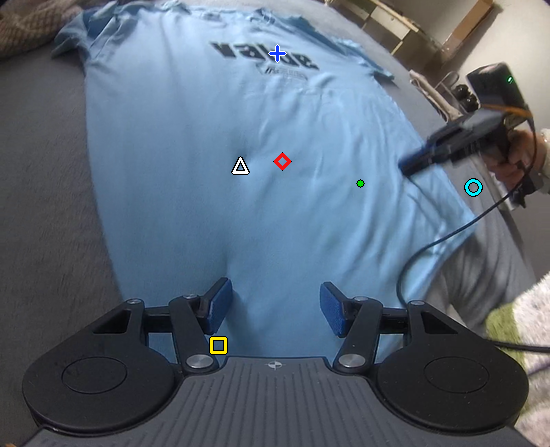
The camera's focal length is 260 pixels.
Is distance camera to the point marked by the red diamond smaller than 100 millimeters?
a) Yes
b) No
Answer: b
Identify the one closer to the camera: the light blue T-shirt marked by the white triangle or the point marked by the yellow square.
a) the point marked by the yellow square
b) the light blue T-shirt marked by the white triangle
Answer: a
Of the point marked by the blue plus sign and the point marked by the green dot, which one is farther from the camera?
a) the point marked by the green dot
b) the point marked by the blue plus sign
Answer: b
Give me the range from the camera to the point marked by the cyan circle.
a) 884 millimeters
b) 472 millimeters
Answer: b
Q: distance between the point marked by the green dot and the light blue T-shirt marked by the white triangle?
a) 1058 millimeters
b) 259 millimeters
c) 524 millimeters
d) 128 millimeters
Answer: d
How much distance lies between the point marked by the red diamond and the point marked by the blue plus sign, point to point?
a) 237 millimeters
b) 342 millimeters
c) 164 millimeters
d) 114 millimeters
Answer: a
